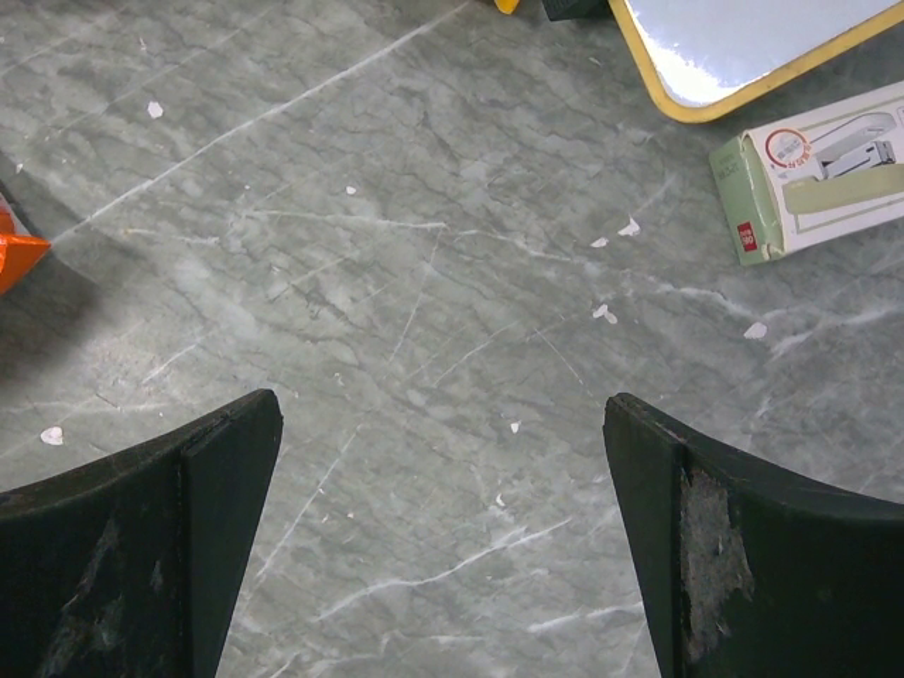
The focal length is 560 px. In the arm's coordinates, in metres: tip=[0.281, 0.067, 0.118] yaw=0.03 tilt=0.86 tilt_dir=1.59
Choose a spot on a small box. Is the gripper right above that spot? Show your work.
Small box: pixel (814, 177)
Going straight down, the gripper lands at: (455, 365)
Offset right in the image ≈ 0.145 m
Offset up in the image ≈ 0.079 m
Image right, in the arm's axes = (cos(yaw), sin(yaw)) = (cos(0.03), sin(0.03)) = (1.000, 0.030)
Image up, in the arm's axes = (-sin(yaw), cos(yaw)) = (-0.030, 1.000)
Move = offset right · image right + offset up · image up = 0.145 · (1.000, 0.030) + 0.079 · (-0.030, 1.000) = (0.143, 0.083) m
New position = tip + move = (0.281, 0.067) + (0.143, 0.083) = (0.424, 0.150) m
Length of the move = √(0.143² + 0.083²) = 0.165 m
Lined up (within 0.02 m)? 0.165 ≥ 0.02, so no
